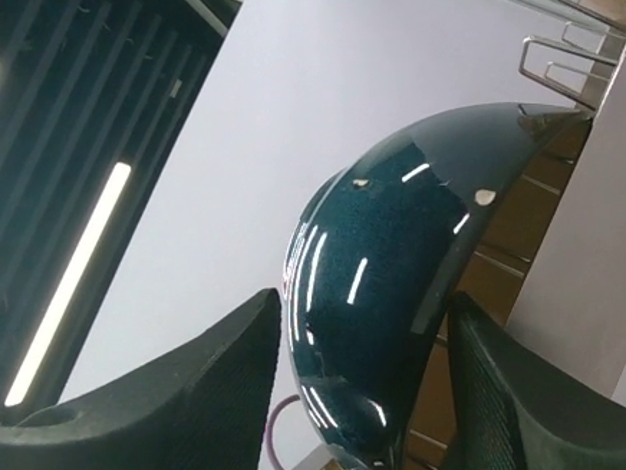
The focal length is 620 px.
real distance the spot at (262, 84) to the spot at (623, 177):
36 in
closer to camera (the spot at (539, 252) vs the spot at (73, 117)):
The spot at (539, 252)
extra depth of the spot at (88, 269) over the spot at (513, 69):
75 in
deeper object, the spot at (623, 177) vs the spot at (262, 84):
The spot at (262, 84)
